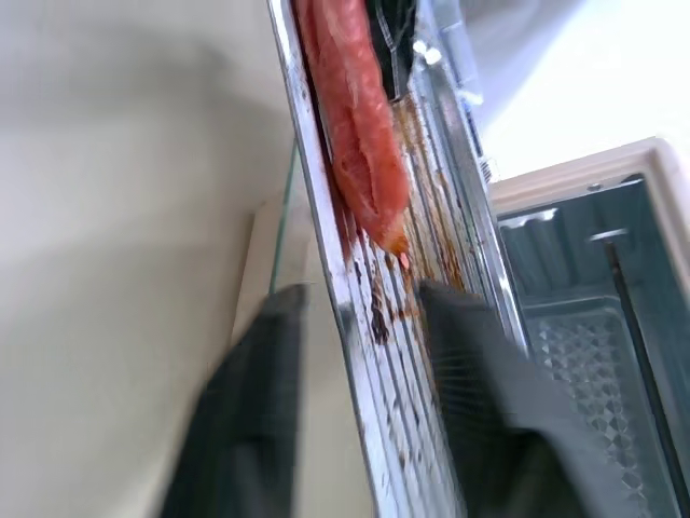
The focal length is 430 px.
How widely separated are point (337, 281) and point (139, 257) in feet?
0.395

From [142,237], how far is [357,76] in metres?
0.123

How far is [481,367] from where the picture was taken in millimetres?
65

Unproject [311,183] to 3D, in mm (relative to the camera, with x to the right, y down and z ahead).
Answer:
(-6, -16, 90)

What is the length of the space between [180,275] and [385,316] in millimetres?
116

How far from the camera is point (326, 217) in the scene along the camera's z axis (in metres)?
0.090

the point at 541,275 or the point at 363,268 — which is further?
the point at 541,275

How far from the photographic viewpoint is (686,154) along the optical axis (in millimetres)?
226

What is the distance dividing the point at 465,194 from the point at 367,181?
93 millimetres

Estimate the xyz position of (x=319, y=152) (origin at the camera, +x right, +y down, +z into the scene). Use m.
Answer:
(-0.004, -0.024, 0.095)

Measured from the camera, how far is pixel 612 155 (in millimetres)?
262

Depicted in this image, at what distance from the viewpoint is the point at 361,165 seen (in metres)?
0.092

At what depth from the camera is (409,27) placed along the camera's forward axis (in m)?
0.134

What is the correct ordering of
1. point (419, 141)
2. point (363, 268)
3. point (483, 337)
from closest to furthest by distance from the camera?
point (483, 337) → point (363, 268) → point (419, 141)

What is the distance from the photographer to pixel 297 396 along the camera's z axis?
7.8 cm

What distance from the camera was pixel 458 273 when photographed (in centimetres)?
15.7

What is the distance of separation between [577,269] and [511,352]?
313mm

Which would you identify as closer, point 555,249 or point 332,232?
point 332,232

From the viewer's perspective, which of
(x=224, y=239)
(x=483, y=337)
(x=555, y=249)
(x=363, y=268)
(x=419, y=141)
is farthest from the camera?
(x=555, y=249)

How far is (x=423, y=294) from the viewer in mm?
98

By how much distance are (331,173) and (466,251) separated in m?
0.086

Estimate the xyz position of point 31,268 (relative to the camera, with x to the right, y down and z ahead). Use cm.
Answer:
(-10.1, 0.3, 13.7)

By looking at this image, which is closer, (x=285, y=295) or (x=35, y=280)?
(x=285, y=295)
